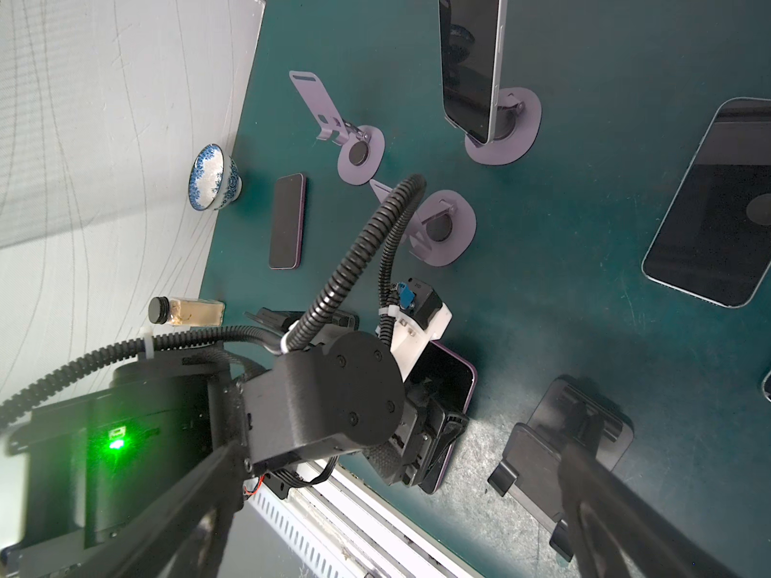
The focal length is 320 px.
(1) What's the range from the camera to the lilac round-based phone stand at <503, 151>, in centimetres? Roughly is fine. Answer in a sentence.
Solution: The z-distance from the camera to the lilac round-based phone stand at <503, 151> is 36cm.
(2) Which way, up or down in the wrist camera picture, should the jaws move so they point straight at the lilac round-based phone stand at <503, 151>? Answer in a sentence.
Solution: To aim directly at the lilac round-based phone stand at <503, 151>, the end effector must shift, in its own camera frame, up.
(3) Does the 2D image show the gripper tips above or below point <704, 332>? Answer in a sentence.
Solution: The gripper tips appear below point <704, 332> in the 2D image.
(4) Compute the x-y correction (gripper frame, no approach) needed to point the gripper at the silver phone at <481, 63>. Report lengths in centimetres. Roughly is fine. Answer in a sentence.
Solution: The gripper is lined up with the silver phone at <481, 63> once it moves 7cm right and 12cm up.
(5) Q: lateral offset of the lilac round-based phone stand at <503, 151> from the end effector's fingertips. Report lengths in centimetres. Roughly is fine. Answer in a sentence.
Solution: Compared with the fingertips, the lilac round-based phone stand at <503, 151> sits off to the side by 12cm right.
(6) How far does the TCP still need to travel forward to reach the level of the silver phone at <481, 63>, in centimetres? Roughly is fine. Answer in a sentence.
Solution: The along-axis distance from the fingertips to the silver phone at <481, 63> works out to 25cm.
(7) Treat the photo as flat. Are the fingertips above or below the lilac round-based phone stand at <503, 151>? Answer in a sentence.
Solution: In the photo, the fingertips are below the lilac round-based phone stand at <503, 151>.
